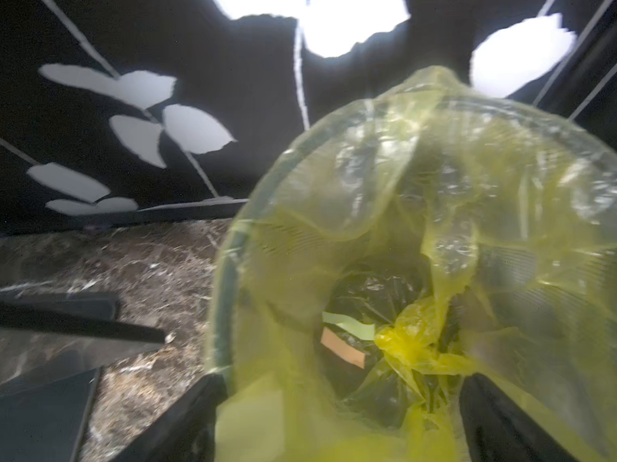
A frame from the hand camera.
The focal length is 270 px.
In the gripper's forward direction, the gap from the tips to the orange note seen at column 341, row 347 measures one hundred eighty-four millimetres.
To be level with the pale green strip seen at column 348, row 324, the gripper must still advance two hundred four millimetres.
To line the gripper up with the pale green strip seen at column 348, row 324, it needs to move nine millimetres right.
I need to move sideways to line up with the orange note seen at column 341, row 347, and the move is one millimetre right.
